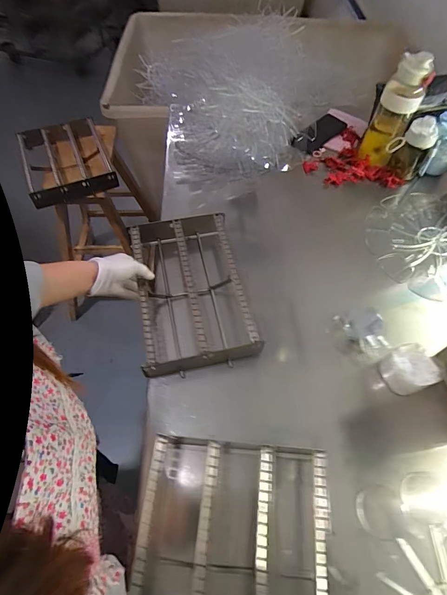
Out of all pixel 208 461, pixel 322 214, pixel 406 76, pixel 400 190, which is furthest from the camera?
pixel 322 214

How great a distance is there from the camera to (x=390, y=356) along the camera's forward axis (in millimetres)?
605

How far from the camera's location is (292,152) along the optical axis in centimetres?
97.2

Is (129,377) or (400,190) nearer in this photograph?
(400,190)

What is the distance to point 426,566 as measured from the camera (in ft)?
1.57

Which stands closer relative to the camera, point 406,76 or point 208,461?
point 208,461

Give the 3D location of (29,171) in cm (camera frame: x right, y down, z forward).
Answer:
(-58.2, -37.8, 104.6)

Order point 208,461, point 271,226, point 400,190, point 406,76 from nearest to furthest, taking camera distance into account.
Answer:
point 208,461 → point 406,76 → point 400,190 → point 271,226

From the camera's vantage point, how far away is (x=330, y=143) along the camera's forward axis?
969 millimetres

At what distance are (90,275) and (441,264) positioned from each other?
28.66 inches

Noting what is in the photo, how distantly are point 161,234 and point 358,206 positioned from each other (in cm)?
56.2

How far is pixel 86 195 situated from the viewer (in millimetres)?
1016

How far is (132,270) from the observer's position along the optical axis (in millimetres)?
589

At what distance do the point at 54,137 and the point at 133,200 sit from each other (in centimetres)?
38.0

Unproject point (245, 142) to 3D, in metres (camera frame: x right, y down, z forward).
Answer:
(0.053, -0.381, 0.855)

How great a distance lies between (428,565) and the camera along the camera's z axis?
480mm

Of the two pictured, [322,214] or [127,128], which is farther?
[127,128]

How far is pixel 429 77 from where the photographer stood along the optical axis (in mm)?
741

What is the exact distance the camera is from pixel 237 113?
85.2 cm

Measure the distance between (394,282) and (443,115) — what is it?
441 mm

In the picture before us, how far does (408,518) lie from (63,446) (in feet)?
1.65

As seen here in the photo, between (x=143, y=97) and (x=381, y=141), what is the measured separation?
872 mm

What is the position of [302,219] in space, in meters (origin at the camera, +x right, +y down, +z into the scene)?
(0.248, -0.247, 1.095)
